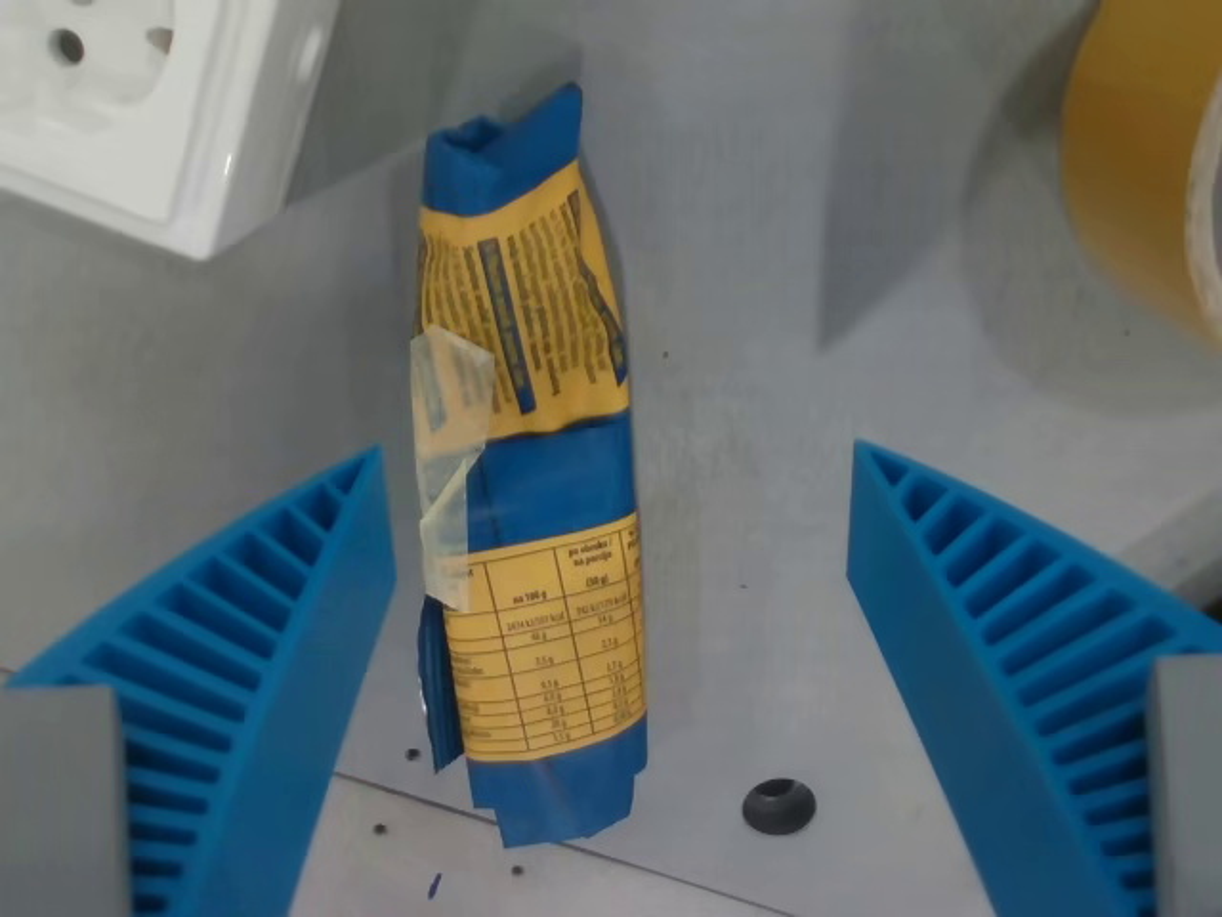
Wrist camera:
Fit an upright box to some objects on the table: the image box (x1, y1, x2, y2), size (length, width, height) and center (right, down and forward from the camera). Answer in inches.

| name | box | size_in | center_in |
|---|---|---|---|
| blue and yellow wrapper | [416, 86, 647, 846] | [5.9, 1.8, 1.3] | [-0.7, 0.3, 9.1] |

